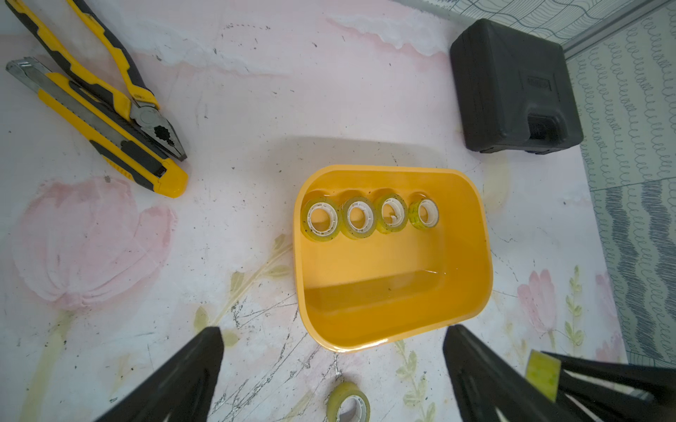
Operator check: the yellow-and-black utility knife at pixel x=109, y=134 left or right of TCP? Left
My hand camera: how far up or down to the yellow-and-black utility knife at pixel x=109, y=134 from my aim? 4.5 centimeters up
How far does the hand need to go straight ahead to be even with the yellow-and-black utility knife at pixel x=109, y=134? ~15.3 centimeters
